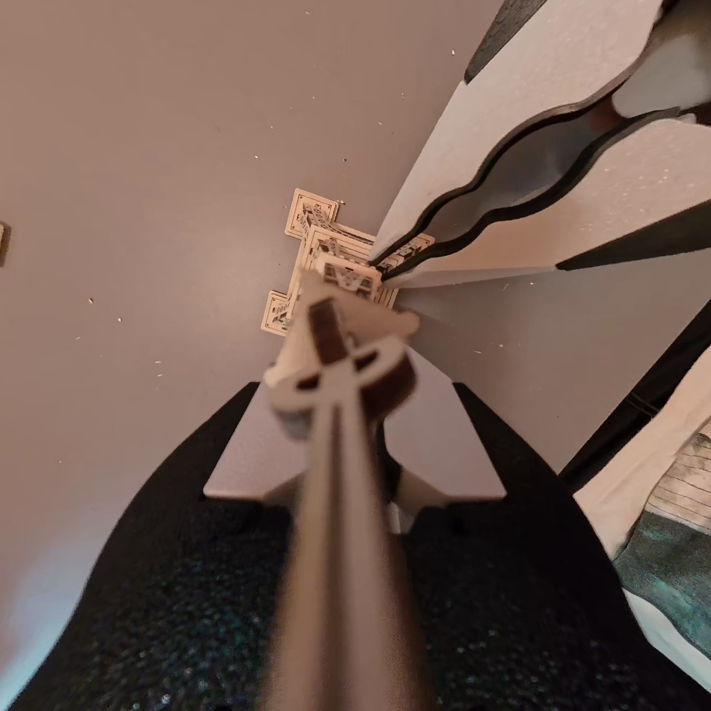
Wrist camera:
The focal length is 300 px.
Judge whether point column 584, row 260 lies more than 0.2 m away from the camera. No.
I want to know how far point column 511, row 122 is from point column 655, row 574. roughly 0.370 m
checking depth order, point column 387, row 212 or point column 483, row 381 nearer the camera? Point column 387, row 212 is nearer.
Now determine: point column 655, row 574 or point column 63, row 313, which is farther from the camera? I think point column 655, row 574.
